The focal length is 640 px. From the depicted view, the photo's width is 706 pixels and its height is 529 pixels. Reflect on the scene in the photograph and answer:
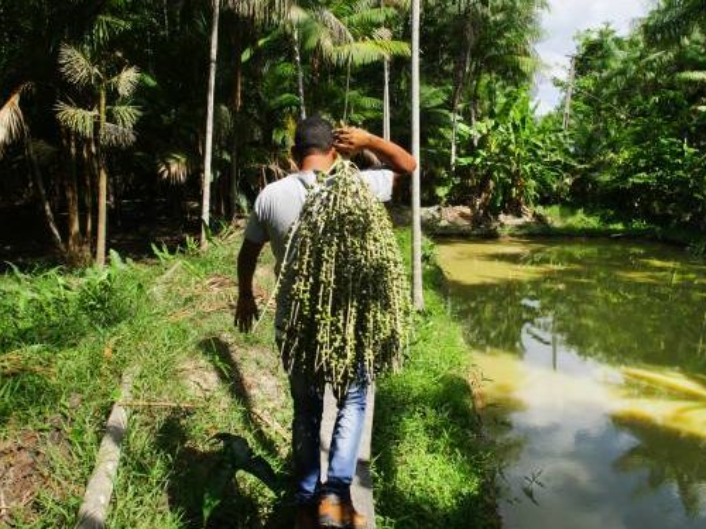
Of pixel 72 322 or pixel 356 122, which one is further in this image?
pixel 356 122

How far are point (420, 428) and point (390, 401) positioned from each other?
0.45m

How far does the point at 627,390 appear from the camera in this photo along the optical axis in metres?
7.92

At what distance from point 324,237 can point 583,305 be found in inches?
431

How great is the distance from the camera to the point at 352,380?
284cm

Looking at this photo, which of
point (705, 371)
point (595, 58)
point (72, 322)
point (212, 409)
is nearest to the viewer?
point (212, 409)

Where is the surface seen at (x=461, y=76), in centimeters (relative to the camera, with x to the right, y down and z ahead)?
(399, -693, 2334)

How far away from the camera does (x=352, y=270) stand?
2739 millimetres

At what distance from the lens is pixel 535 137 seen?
885 inches

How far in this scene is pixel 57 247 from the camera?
631 inches

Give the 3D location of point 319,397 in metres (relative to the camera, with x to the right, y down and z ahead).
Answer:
(-0.16, 0.64, 3.11)

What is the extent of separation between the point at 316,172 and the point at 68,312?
12.7ft

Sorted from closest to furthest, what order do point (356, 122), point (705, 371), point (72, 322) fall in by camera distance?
1. point (72, 322)
2. point (705, 371)
3. point (356, 122)

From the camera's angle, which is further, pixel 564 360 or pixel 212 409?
pixel 564 360

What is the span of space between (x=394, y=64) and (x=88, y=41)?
1592 cm

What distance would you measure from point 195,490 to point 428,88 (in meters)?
23.2

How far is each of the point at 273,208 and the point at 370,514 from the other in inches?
66.7

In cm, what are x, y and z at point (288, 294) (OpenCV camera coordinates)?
(-28, 13, 285)

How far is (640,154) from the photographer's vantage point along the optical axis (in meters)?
23.5

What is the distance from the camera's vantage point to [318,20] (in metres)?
14.6

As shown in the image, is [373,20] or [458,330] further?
[373,20]

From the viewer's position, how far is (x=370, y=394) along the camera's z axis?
11.3 feet

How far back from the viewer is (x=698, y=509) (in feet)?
17.4
